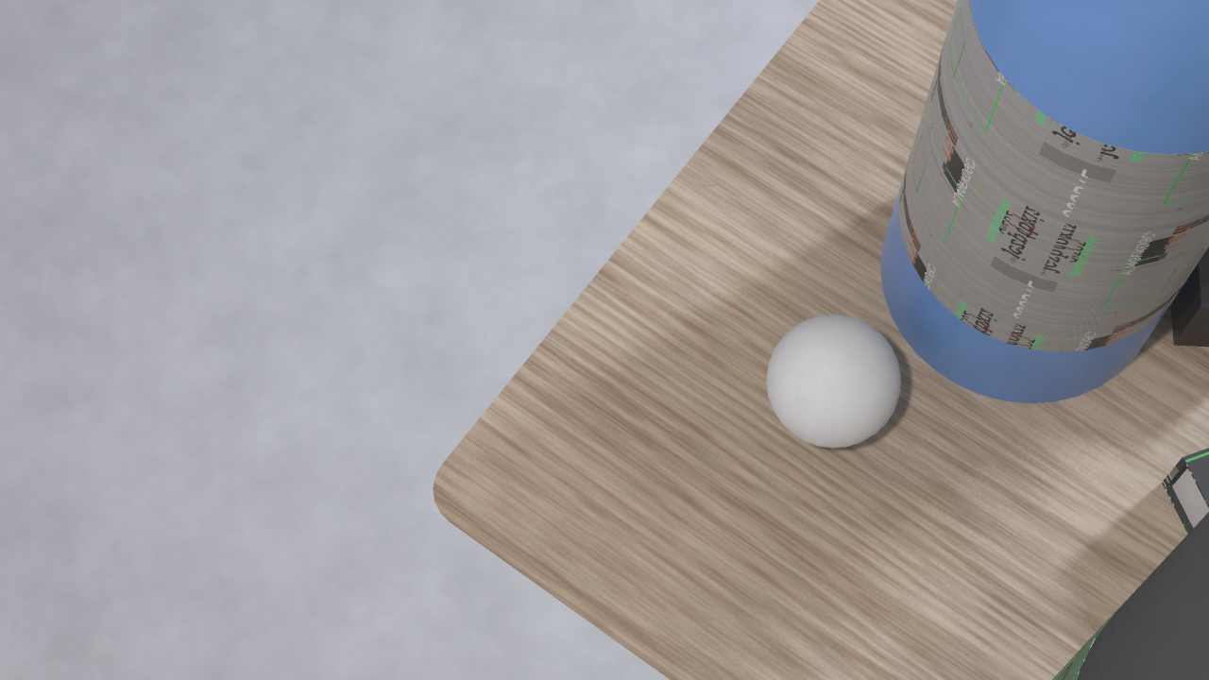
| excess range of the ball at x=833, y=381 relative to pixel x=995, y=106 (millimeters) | 84 |
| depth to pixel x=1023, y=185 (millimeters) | 466 |
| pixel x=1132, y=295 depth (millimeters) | 507 |
